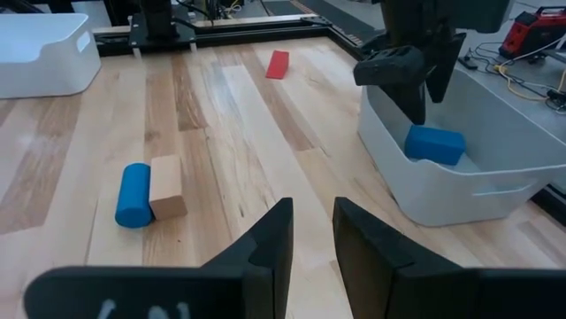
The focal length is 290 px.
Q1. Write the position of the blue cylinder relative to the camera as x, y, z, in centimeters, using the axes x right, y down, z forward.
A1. (-14.2, 3.1, 26.4)

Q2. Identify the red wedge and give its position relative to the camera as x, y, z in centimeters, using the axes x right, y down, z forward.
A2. (-1.6, -17.4, 52.0)

